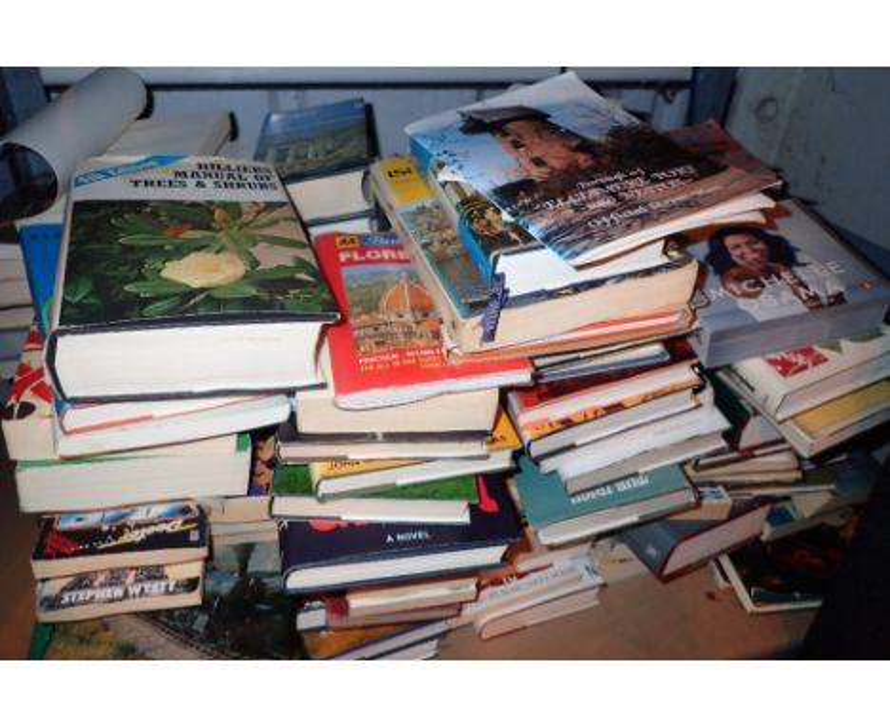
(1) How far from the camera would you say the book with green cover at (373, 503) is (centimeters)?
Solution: 69.2
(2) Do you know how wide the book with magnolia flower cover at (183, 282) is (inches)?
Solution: 5.4
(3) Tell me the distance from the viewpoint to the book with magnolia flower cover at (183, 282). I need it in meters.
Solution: 0.612
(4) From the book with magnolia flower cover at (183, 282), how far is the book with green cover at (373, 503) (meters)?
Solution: 0.191
